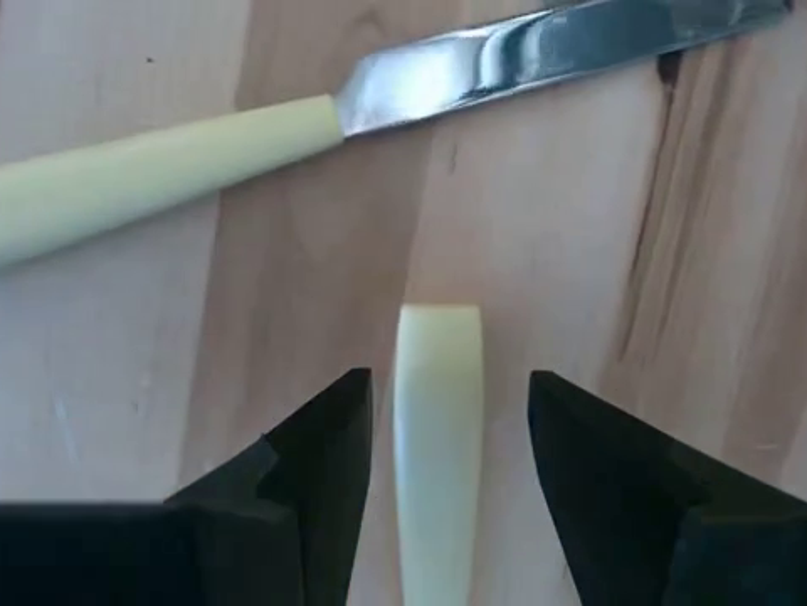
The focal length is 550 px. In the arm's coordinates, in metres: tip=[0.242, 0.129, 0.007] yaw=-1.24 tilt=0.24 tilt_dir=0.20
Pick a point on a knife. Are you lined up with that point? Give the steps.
Knife: at (439, 440)
Spot straight below the gripper: (447, 372)
Offset right in the image ~ -0.002 m
Offset up in the image ~ -0.016 m
Image right, in the arm's axes = (cos(yaw), sin(yaw)) = (cos(-1.24), sin(-1.24)) = (0.325, -0.946)
Image up, in the arm's axes = (-sin(yaw), cos(yaw)) = (0.946, 0.325)
Move = offset right * image right + offset up * image up = -0.002 * (0.325, -0.946) + (-0.016) * (0.946, 0.325) = (-0.016, -0.003) m
Target = tip + move = (0.242, 0.129) + (-0.016, -0.003) = (0.226, 0.126) m
Distance to move = sqrt((-0.016)**2 + (-0.003)**2) = 0.016 m
Lined up (within 0.02 m)? 0.016 < 0.02, so yes
